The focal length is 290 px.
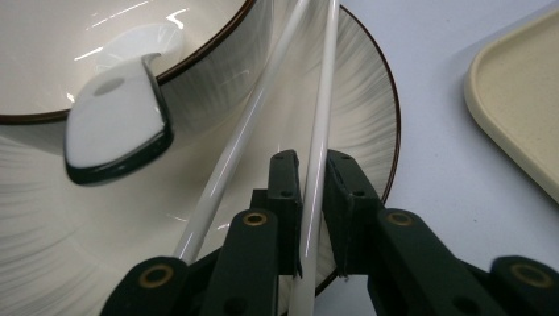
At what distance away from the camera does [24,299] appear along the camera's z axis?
0.324ft

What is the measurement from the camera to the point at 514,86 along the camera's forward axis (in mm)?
142

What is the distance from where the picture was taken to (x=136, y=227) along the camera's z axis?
12.4 cm

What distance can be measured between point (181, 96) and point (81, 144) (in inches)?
1.35

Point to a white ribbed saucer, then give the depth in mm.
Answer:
(369, 125), 118 mm

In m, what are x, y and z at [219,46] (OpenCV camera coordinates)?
(-0.016, -0.029, 0.075)

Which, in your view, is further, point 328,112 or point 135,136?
point 328,112

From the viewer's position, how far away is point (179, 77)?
7.2cm

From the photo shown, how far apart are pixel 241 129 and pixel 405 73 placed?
10.5 centimetres

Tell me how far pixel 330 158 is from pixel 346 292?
0.189ft

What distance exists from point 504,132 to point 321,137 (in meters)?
0.089

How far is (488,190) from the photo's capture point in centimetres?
12.5

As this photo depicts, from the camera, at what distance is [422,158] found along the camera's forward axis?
0.436 ft

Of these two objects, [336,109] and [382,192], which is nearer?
[382,192]

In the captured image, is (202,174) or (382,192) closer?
(382,192)

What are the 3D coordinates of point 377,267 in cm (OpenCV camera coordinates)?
(2.4, 2.7, 6.9)

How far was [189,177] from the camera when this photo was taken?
131 mm

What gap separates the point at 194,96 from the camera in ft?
0.264
